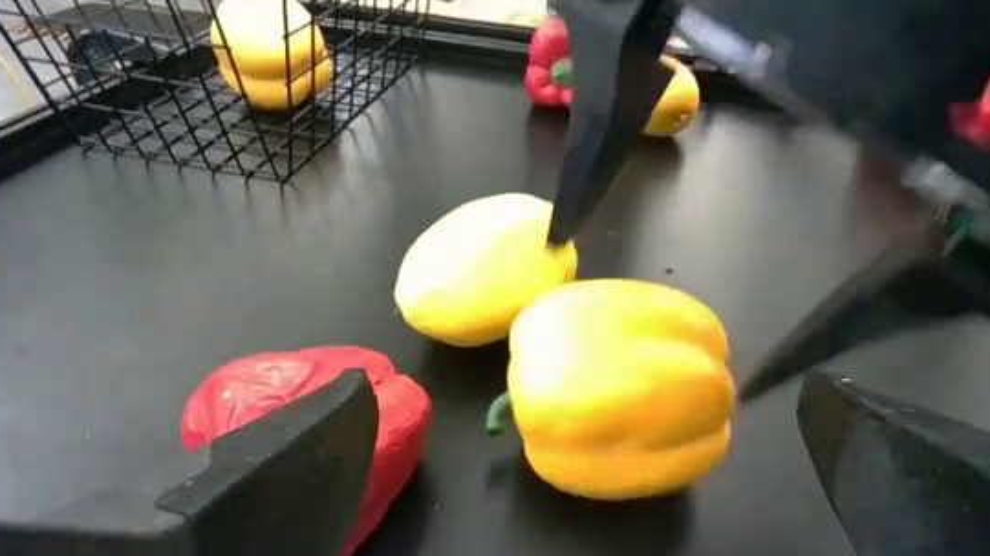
How far do the fingertips need to slide left or right to match up with the yellow bell pepper @ x=621, y=395, in meters? Just the number. Use signs: + is right.
0.015
What lateral offset do the fingertips have to make up to be aligned with the red pepper @ x=548, y=64, in meters? Just the number. Use signs: + is right.
-0.005
How far does the hand have to reach forward to get level with the red pepper @ x=548, y=64, in meters? Just the number.
0.394
In the wrist camera's image, what's the vertical gap between the red pepper @ x=548, y=64 and the gripper's pointing direction, in meters? Just the number. Count down as positive.
-0.065
